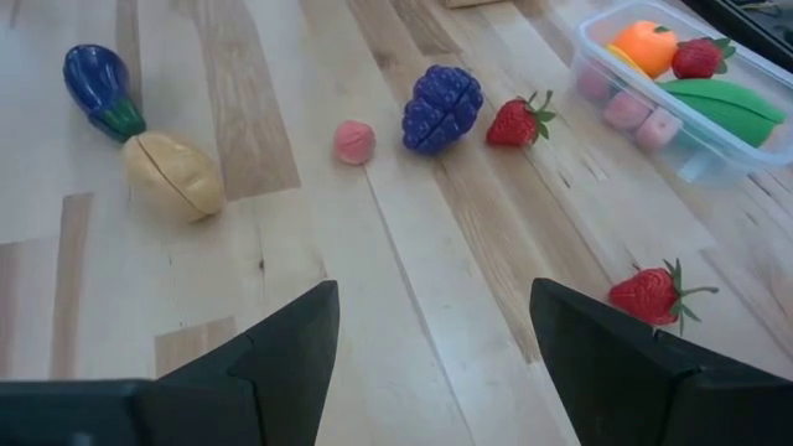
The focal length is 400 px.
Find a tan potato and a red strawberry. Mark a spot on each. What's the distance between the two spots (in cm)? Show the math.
Tan potato: at (171, 171), depth: about 20.8 cm
Red strawberry: at (703, 53), depth: about 30.5 cm
Gap across the image: about 36.7 cm
Depth gap = 30.5 - 20.8 = 9.7 cm
Straight-line distance = sqrt(gap across the image^2 + depth gap^2) = sqrt(36.7^2 + 9.7^2) = 38.0 cm
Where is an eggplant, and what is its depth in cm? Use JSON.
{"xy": [94, 68], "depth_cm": 25.2}
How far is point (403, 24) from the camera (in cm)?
37.5
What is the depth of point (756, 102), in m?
0.29
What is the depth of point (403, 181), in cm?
27.2
